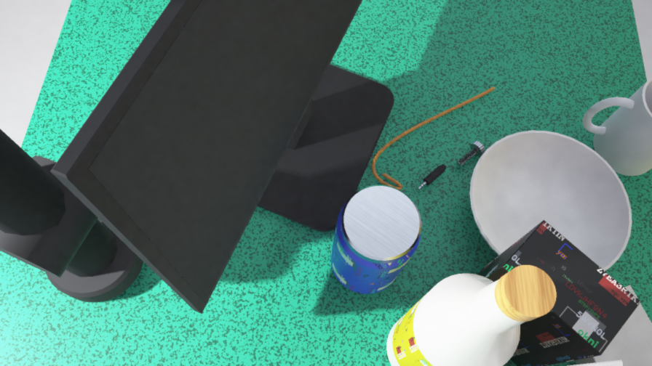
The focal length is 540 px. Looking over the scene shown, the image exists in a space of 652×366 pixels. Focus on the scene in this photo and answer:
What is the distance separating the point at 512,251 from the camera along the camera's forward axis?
480mm

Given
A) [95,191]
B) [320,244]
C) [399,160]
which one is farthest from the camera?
[399,160]

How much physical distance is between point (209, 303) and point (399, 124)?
0.32 metres

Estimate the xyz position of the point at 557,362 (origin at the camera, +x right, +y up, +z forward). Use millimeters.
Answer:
(214, -166, 495)

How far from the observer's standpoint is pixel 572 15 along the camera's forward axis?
778mm

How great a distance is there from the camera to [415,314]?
447 mm

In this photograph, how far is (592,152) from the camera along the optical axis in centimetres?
63.7

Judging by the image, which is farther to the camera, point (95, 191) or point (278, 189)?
point (278, 189)

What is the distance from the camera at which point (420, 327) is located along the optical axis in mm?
417

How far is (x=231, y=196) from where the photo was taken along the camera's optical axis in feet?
1.45

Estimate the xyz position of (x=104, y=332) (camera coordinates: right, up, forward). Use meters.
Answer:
(-0.238, -0.161, 0.575)

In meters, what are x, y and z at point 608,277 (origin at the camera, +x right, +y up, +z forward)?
(0.238, -0.079, 0.451)

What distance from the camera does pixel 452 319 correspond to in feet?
1.25

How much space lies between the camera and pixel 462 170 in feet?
2.20

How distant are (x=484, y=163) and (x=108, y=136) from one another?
1.634 feet

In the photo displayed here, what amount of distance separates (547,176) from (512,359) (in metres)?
0.23

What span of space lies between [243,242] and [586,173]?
42.0 cm

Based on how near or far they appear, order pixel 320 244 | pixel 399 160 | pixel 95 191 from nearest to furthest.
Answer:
pixel 95 191 < pixel 320 244 < pixel 399 160

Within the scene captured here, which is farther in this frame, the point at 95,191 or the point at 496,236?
the point at 496,236

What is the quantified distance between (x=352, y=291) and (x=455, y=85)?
315mm

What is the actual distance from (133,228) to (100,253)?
11.07 inches

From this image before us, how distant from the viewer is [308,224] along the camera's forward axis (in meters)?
0.62
